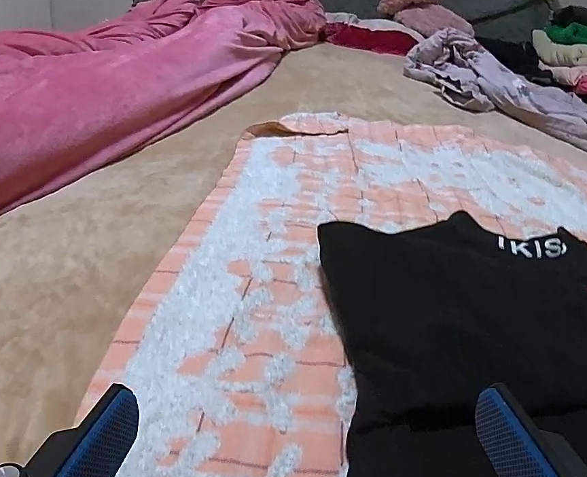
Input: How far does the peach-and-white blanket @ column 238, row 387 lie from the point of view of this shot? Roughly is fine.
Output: The image puts the peach-and-white blanket @ column 238, row 387 at a depth of 235 millimetres.
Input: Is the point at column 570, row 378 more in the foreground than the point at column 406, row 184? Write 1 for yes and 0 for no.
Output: 1
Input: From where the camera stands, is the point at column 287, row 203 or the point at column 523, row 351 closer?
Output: Of the point at column 287, row 203 and the point at column 523, row 351, nearest the camera position is the point at column 523, row 351.
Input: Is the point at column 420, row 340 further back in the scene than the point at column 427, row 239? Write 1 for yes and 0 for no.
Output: 0
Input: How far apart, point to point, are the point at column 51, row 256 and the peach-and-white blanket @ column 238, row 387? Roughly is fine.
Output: Measured in 3D, the distance from the point at column 51, row 256 to the peach-and-white blanket @ column 238, row 387 is 226 millimetres.
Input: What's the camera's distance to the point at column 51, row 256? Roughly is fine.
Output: The image puts the point at column 51, row 256 at a depth of 337 millimetres.
